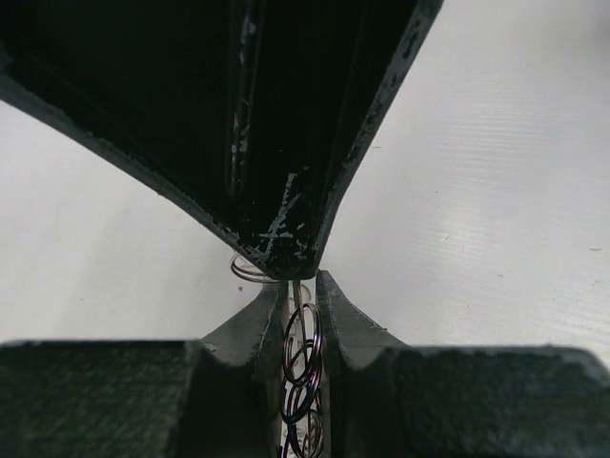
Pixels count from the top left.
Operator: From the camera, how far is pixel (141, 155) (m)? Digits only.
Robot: 0.067
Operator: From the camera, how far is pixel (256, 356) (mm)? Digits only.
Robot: 67
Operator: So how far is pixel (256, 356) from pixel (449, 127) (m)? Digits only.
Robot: 0.247
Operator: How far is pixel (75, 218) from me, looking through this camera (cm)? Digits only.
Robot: 34.8
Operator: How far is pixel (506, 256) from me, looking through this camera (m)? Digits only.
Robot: 0.219
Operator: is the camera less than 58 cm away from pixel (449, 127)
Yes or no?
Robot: Yes
